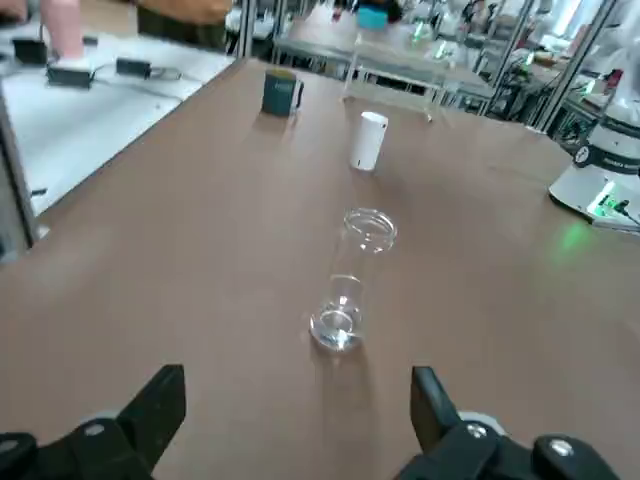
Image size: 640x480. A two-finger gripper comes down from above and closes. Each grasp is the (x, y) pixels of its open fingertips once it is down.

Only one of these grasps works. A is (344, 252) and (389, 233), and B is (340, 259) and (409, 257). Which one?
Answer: A

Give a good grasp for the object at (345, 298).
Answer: [[338, 218], [395, 263]]

